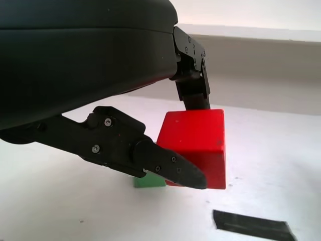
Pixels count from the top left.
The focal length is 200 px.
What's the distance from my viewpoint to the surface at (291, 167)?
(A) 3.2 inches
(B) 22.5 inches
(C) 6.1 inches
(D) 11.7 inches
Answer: (D) 11.7 inches
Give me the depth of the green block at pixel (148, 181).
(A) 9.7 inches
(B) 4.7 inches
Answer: (A) 9.7 inches
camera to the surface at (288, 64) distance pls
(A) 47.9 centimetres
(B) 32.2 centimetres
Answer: (A) 47.9 centimetres
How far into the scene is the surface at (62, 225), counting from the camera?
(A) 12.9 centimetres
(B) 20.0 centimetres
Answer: (B) 20.0 centimetres
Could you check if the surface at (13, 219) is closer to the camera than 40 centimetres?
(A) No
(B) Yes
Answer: (B) Yes
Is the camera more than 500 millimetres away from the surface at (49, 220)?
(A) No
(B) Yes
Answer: (A) No
